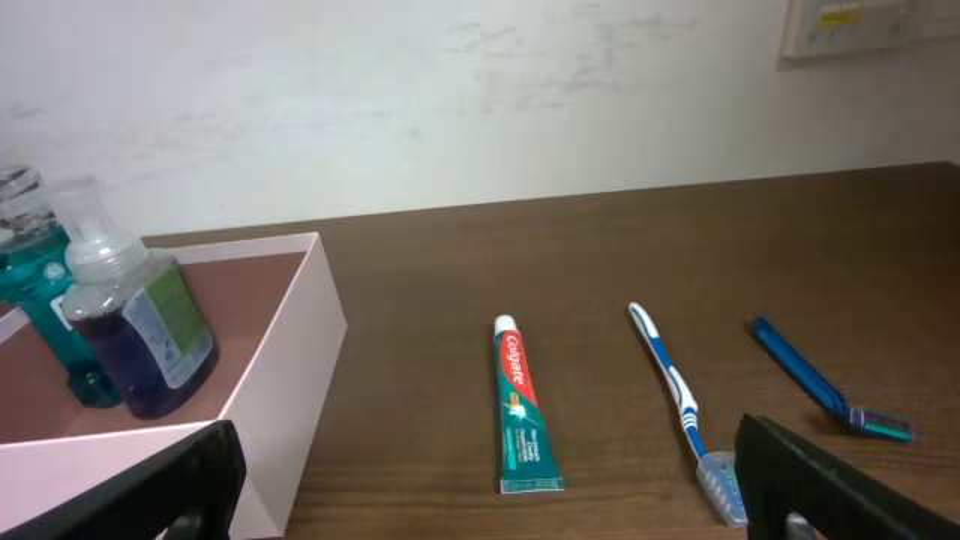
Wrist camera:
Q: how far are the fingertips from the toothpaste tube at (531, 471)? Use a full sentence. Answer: The separation between the fingertips and the toothpaste tube at (531, 471) measures 19.6 centimeters.
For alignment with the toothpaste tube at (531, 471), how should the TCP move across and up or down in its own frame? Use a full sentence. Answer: In the gripper frame, pointing the fingers straight at the toothpaste tube at (531, 471) calls for a shift of 3.1 centimeters right and 14.5 centimeters down.
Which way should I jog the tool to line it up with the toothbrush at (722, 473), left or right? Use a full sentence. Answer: To center on the toothbrush at (722, 473), the arm must translate right.
